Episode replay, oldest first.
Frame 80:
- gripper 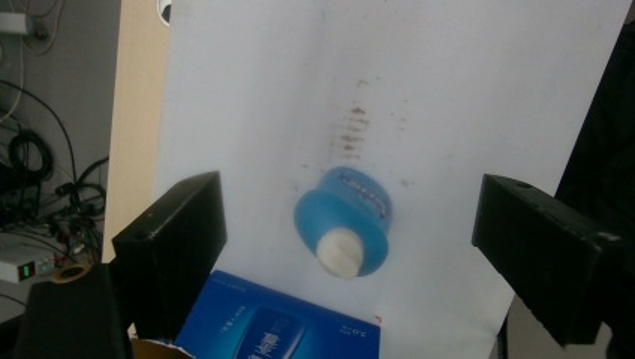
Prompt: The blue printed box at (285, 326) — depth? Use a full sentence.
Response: The depth of the blue printed box at (285, 326) is 38.7 cm.

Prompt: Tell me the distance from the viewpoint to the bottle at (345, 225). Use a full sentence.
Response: The camera sees the bottle at (345, 225) at a depth of 24.0 cm.

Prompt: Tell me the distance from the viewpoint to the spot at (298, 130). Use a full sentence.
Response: The distance from the camera to the spot at (298, 130) comes out to 41.0 cm.

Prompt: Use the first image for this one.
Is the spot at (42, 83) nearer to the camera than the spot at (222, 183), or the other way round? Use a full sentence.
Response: The spot at (222, 183) and the spot at (42, 83) differ in depth, and the closer of them is the spot at (222, 183).

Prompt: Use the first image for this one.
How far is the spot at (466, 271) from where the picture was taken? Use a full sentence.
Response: In camera coordinates, the spot at (466, 271) has a depth of 39.6 cm.

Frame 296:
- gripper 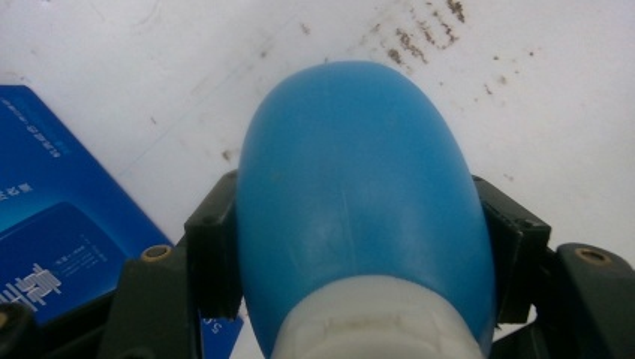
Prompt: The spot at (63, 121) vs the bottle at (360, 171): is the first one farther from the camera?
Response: yes

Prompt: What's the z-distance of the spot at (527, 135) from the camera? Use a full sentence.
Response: In camera coordinates, the spot at (527, 135) has a depth of 22.1 cm.

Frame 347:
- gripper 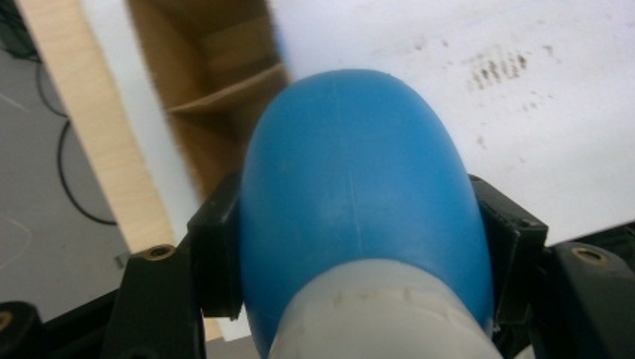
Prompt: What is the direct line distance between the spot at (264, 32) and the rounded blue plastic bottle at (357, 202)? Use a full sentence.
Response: As the crow flies, the spot at (264, 32) to the rounded blue plastic bottle at (357, 202) is 37.2 cm.

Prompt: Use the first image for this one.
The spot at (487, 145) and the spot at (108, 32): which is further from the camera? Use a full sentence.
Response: Looking at the spot at (487, 145) and the spot at (108, 32), the one further back is the spot at (108, 32).

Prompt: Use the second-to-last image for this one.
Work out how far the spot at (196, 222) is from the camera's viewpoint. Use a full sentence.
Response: In camera coordinates, the spot at (196, 222) has a depth of 7.3 cm.

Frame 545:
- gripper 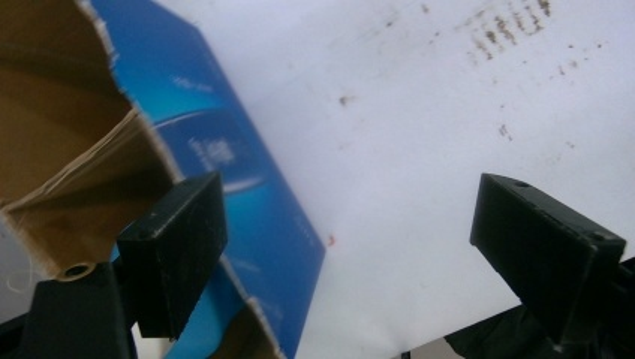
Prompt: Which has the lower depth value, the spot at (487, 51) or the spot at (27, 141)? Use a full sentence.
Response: Of the spot at (27, 141) and the spot at (487, 51), the one nearer the lens is the spot at (27, 141).

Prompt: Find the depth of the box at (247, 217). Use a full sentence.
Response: The scene depth at the box at (247, 217) is 20.7 cm.

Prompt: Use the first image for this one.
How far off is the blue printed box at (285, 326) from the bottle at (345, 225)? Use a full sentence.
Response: A string stretched from the bottle at (345, 225) to the blue printed box at (285, 326) would measure 21.2 cm.

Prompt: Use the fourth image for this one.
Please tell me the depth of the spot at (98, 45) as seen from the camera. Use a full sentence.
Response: The camera sees the spot at (98, 45) at a depth of 25.2 cm.

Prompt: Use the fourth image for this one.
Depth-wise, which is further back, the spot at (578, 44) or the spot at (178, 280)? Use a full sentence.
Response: Measured from the camera, the farther of the spot at (578, 44) and the spot at (178, 280) is the spot at (578, 44).

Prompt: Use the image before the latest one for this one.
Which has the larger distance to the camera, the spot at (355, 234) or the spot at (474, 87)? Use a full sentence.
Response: Looking at the spot at (355, 234) and the spot at (474, 87), the one further back is the spot at (474, 87).

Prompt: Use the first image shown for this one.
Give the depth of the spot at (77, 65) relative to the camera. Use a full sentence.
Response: The distance from the camera to the spot at (77, 65) is 117.2 cm.

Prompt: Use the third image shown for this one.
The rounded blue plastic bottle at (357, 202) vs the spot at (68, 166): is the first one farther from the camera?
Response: no

